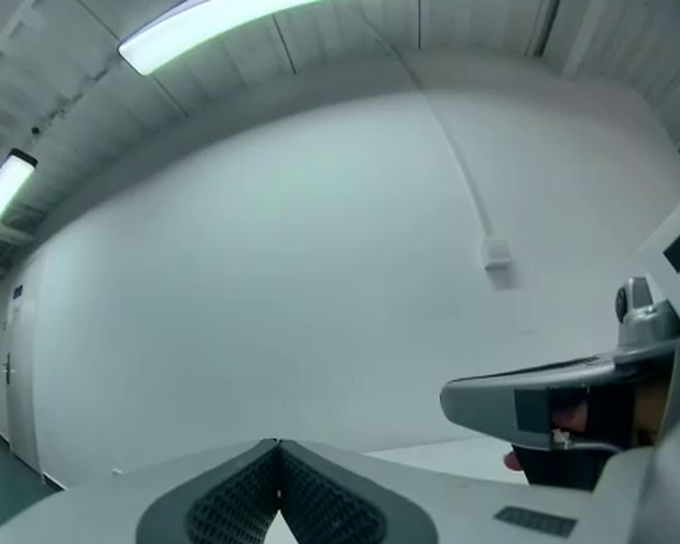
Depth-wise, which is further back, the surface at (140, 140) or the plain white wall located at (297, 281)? surface at (140, 140)
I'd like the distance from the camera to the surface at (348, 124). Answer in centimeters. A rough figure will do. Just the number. 110
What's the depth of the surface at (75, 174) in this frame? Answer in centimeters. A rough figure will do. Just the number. 131
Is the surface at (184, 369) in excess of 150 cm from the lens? nope
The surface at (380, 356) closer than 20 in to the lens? nope
